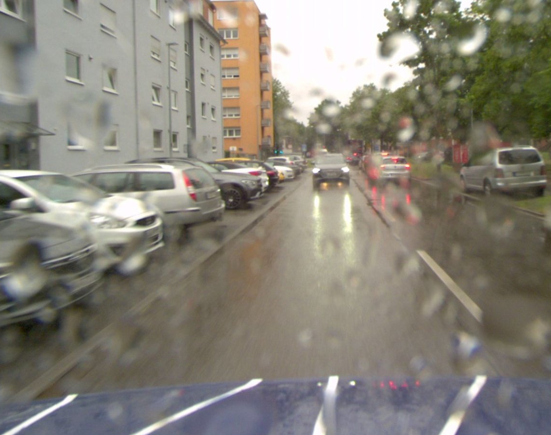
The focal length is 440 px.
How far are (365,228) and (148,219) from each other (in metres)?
4.65

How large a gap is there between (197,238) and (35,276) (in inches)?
215

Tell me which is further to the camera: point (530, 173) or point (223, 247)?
point (530, 173)

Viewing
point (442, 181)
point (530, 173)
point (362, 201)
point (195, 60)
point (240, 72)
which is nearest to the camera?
point (530, 173)

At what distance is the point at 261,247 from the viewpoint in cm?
842

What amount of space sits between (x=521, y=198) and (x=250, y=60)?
52313 mm

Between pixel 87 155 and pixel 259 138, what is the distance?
141ft

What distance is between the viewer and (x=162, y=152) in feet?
90.1

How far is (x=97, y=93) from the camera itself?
792 inches

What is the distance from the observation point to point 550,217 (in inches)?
369

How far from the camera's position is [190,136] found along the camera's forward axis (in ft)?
108

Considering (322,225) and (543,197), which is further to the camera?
(543,197)

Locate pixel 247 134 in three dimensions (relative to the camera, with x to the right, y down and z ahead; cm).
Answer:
(-354, -1184, 6134)

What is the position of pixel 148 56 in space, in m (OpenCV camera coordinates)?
(-7.09, -9.24, 25.06)

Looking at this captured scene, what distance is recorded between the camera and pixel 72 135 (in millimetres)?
19630

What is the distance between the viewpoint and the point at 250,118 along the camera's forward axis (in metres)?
61.0

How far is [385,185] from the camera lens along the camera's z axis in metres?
22.4

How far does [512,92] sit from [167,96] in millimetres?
20588

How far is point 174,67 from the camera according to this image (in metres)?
29.1

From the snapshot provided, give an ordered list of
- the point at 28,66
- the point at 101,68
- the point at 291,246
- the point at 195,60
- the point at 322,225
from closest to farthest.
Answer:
the point at 291,246 → the point at 322,225 → the point at 28,66 → the point at 101,68 → the point at 195,60

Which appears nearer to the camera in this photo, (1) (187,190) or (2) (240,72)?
(1) (187,190)

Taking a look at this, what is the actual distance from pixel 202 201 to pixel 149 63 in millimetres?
19340

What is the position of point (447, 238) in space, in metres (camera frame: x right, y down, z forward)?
(3.32, 0.40, 8.13)
